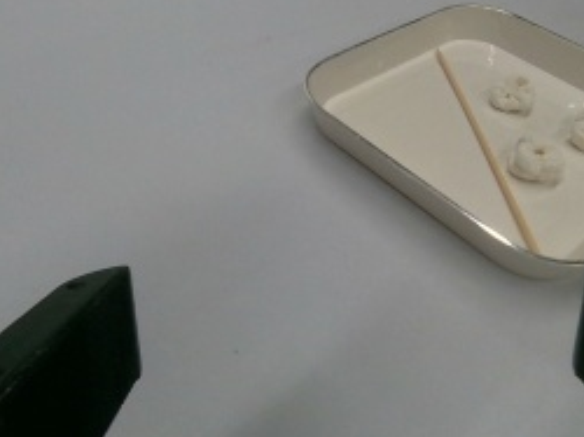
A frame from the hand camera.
The real-world width of the white puff at (536, 167) is close to 2.0 cm.
Of the white puff at (536, 167) and the tray at (384, 101), the shallower in depth is the white puff.
The distance from the tray at (384, 101) to the white puff at (536, 167) is 8.0 cm.
